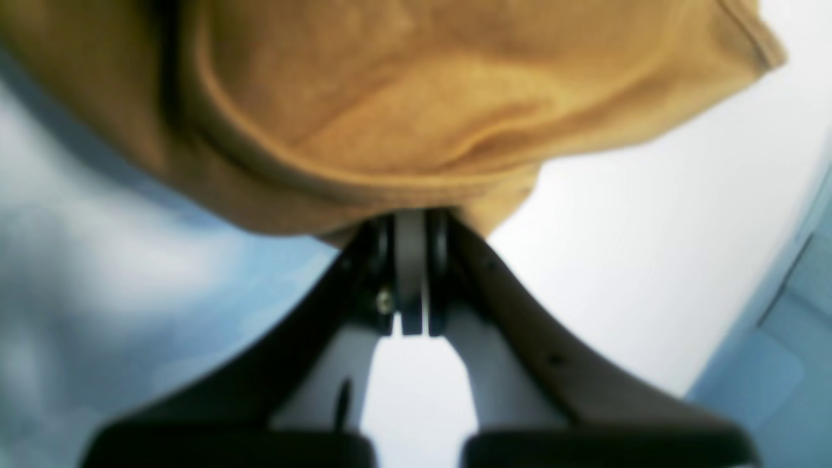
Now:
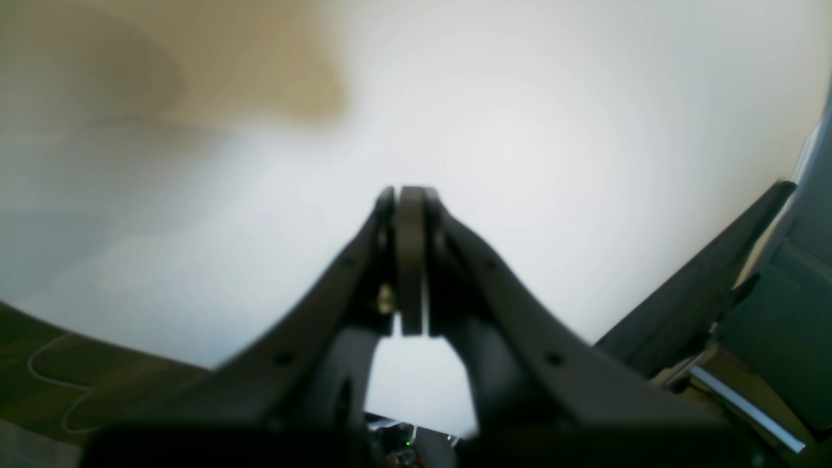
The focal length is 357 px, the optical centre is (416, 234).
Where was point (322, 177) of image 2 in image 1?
out of view
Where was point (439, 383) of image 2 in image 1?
out of view
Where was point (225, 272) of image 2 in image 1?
out of view
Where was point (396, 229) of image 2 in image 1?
on the gripper
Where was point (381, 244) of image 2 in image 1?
on the gripper
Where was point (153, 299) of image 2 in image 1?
out of view
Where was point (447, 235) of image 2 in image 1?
on the gripper
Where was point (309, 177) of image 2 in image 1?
out of view
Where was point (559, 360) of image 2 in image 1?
on the gripper
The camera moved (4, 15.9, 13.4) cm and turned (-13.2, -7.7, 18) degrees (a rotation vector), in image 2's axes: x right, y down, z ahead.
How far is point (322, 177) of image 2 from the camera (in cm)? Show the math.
In image 1: out of view, so can't triangulate
Depth ~ 15.6 cm
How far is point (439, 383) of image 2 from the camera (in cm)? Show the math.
In image 1: out of view, so can't triangulate
Depth ~ 33.0 cm
